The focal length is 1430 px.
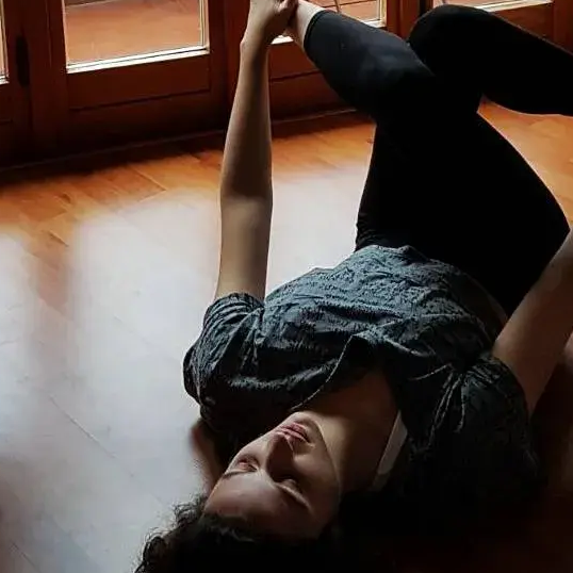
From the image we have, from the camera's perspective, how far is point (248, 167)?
2.26m

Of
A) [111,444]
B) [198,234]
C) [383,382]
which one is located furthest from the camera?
[198,234]

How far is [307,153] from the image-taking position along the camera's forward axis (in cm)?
338

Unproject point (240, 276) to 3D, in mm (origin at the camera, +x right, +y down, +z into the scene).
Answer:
(-70, -16, 2163)

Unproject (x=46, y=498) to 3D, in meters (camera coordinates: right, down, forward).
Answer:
(-0.35, 0.31, 2.12)

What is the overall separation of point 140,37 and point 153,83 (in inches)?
4.5

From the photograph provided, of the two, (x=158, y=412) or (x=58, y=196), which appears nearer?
(x=158, y=412)

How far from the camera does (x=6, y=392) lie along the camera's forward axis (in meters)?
2.40

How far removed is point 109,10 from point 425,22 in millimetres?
1378

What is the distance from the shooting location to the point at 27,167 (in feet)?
10.9

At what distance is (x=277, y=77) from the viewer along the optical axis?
3555 millimetres

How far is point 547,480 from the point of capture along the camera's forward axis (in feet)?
6.99

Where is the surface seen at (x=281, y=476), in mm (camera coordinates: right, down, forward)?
(-5, 223, 1700)

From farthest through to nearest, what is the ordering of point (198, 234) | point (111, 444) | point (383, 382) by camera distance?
point (198, 234) > point (111, 444) > point (383, 382)

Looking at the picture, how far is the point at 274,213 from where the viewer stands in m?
3.05

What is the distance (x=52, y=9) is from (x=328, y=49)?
1222mm

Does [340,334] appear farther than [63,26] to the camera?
No

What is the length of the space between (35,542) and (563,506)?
0.75 m

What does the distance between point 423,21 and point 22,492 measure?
3.07 ft

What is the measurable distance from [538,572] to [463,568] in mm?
99

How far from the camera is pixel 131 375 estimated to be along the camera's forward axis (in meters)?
2.44

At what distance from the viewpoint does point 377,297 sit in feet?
6.68
